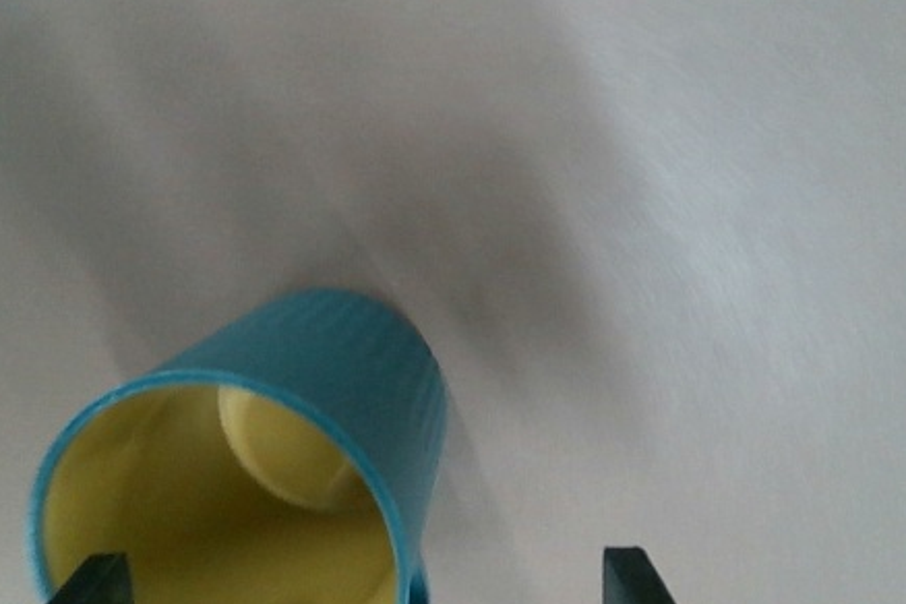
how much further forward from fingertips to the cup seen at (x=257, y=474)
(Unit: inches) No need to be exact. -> 3 inches
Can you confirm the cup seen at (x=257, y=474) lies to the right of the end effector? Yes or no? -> No
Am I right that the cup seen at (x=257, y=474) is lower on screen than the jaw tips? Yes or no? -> No
